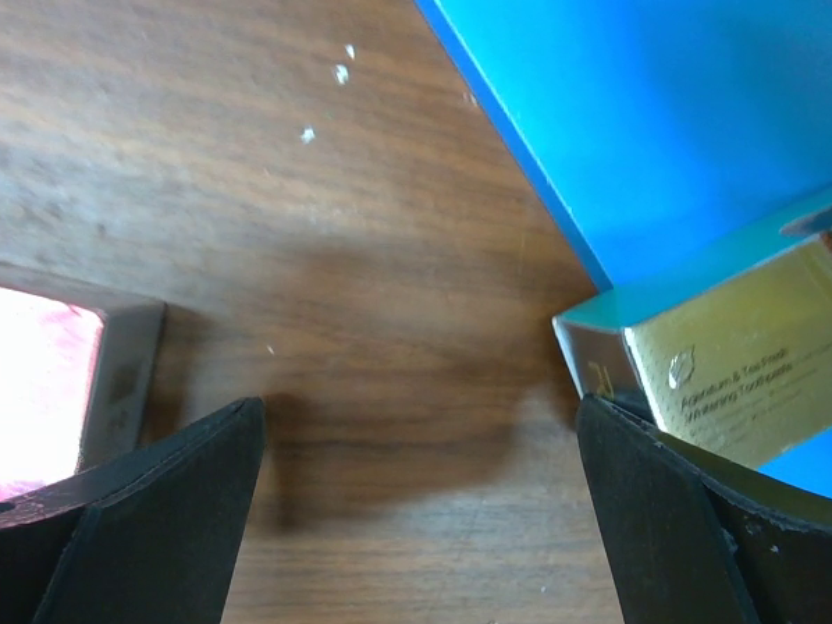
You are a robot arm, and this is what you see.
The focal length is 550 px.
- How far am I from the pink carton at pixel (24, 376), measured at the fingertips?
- roughly 8.9 centimeters
